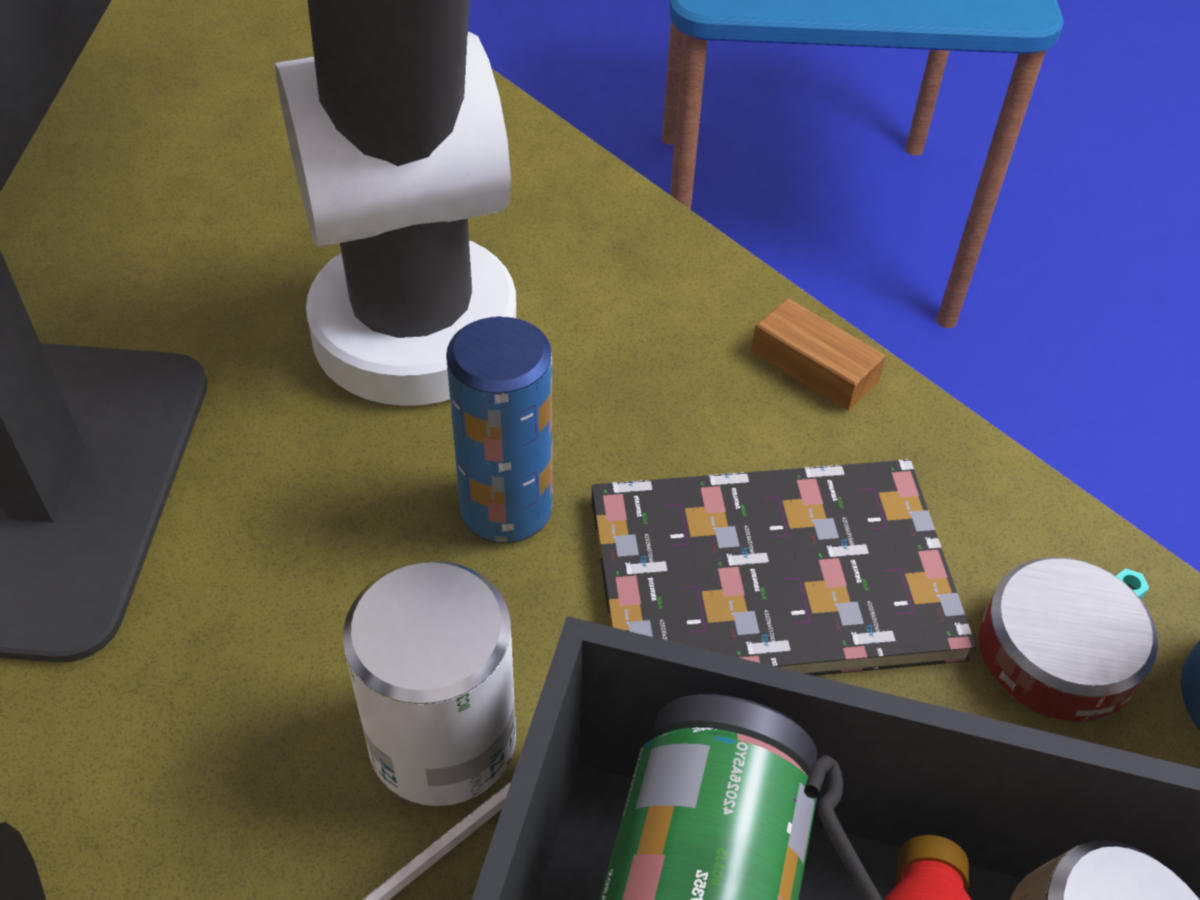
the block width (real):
41 mm
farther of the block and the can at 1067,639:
The block
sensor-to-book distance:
720 mm
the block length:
80 mm
